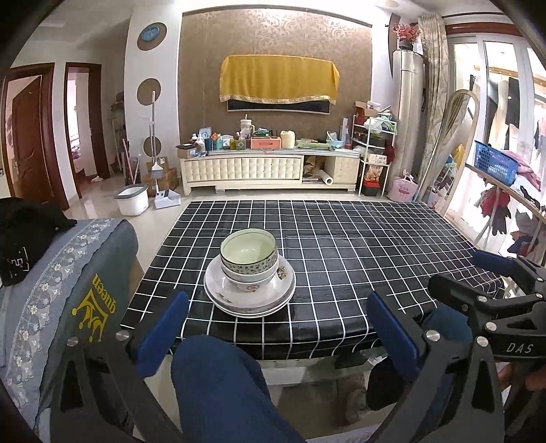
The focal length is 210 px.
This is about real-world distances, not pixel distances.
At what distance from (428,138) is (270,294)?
2.28 meters

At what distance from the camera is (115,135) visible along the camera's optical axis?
2361 millimetres

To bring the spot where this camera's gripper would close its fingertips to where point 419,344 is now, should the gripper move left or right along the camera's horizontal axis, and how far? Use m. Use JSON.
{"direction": "right", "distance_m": 0.058}

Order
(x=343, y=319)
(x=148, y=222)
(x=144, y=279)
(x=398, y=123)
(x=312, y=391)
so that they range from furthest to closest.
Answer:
(x=398, y=123)
(x=148, y=222)
(x=312, y=391)
(x=144, y=279)
(x=343, y=319)

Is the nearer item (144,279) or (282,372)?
(144,279)

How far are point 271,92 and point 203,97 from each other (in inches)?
26.31

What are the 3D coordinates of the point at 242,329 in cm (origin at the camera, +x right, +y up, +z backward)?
(-5.9, -17.7, -33.5)

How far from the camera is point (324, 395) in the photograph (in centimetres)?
51.1

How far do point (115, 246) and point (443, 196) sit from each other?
10.351ft

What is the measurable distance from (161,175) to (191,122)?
657 mm

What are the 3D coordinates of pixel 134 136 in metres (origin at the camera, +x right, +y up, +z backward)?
(-1.532, 1.008, -1.720)

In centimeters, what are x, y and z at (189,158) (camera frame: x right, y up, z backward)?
(-75.7, 61.2, -164.4)

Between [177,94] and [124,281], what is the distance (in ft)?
6.20

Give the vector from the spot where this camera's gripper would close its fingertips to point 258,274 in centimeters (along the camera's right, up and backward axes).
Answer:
(-2.8, -3.9, -20.1)

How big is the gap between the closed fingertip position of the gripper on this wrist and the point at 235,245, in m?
0.26

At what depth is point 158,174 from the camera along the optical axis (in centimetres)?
155.7

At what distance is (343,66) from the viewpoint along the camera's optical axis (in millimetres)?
1585

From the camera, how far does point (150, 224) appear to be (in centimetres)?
139.4

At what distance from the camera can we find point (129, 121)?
1.62 metres

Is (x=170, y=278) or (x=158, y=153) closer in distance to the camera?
(x=170, y=278)

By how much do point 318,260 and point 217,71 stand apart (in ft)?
6.63

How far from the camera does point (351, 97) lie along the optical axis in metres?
1.77

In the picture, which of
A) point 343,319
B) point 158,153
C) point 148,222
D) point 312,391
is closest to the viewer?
point 343,319

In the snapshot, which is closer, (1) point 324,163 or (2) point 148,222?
(2) point 148,222

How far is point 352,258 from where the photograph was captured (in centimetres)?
51.1

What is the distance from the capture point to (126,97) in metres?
1.47

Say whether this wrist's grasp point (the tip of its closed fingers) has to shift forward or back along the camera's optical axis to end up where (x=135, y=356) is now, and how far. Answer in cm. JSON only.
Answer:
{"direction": "back", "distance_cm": 7.3}
